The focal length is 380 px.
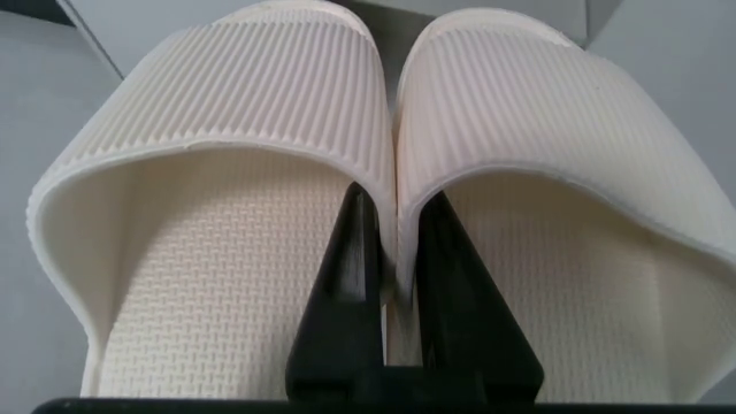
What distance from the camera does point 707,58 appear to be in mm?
319

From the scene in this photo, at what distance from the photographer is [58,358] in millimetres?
562

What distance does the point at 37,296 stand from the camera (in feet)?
1.962
